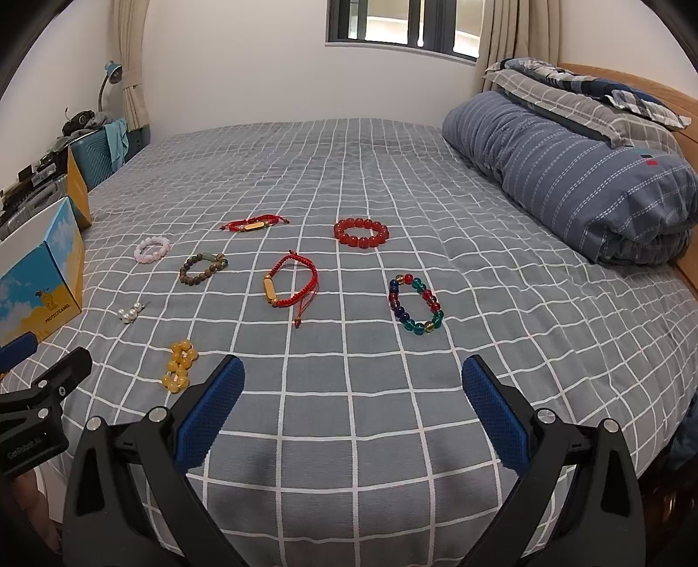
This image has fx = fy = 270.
- From this vantage point, how far off is pixel (297, 396)?
- Roughly 18.5 centimetres from the viewpoint.
- Guess how far pixel (449, 358) is from the lens.
- 22.2 centimetres, roughly.
- Checking: how far is pixel (297, 396) from pixel (392, 98)?
- Looks like 124.9 centimetres.
- Depth of pixel (443, 299) from the viewer?
- Estimated at 27.7 centimetres.
